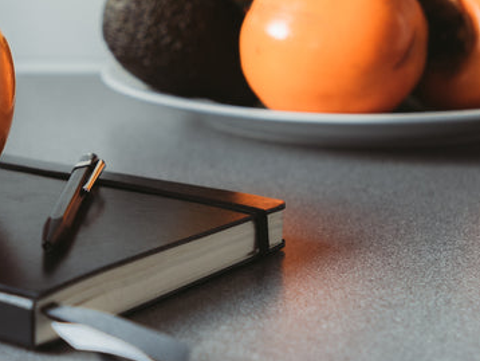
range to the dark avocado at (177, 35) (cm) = 69
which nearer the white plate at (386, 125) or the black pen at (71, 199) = black pen
